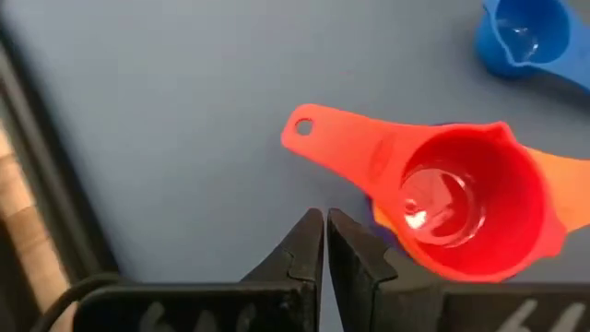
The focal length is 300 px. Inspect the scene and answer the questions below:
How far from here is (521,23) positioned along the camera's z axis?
21.9cm

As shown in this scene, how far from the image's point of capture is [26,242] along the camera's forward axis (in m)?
0.177

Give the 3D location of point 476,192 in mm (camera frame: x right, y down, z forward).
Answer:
(99, 13, 165)

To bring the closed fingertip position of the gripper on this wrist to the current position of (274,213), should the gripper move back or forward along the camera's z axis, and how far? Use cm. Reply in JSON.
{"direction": "forward", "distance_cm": 8.8}

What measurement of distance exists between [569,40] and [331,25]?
160mm

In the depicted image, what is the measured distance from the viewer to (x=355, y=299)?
7.0 cm

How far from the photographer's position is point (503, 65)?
0.207 metres

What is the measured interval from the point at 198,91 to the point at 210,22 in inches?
2.25

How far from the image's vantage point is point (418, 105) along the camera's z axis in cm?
21.6

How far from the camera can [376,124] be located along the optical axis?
0.469ft

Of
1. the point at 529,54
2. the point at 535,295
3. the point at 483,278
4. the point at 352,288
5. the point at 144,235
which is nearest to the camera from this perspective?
the point at 535,295

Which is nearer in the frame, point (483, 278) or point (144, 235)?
point (483, 278)

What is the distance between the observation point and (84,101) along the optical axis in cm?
20.8

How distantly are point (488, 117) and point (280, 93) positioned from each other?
0.151m

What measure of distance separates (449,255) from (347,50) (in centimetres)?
15.7

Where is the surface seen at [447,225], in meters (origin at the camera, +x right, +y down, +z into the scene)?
(0.083, 0.031, 0.165)

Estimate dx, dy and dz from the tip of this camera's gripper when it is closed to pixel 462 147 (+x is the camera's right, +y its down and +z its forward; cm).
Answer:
(7.4, -3.0, 4.2)

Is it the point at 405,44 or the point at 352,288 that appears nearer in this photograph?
the point at 352,288

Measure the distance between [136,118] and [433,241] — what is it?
206 mm

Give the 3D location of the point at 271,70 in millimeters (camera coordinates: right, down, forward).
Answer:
(-19, -72, 218)

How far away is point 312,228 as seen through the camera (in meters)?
0.086

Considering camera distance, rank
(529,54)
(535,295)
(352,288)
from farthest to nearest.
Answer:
(529,54)
(352,288)
(535,295)

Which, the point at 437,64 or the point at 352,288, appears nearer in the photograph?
the point at 352,288

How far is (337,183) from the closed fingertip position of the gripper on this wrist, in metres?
0.095

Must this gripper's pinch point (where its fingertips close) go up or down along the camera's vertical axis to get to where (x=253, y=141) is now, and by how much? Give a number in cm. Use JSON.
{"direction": "up", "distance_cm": 3.8}

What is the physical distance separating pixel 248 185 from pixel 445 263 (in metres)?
0.124

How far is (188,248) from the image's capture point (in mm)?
190
